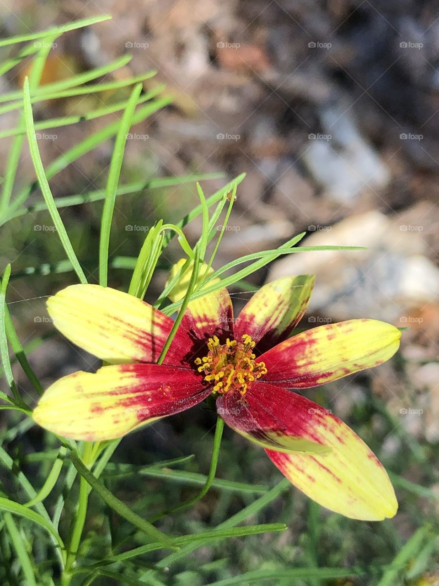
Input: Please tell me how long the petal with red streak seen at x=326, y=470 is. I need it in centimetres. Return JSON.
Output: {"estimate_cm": 2.1}
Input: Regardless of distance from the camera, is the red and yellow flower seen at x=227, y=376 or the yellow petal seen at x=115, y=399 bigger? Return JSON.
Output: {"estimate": "red and yellow flower"}
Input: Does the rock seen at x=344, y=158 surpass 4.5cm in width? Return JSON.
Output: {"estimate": false}
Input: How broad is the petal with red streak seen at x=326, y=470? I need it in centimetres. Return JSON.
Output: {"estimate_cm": 0.9}
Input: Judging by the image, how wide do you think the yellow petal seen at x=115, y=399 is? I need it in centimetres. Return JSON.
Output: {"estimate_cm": 0.7}
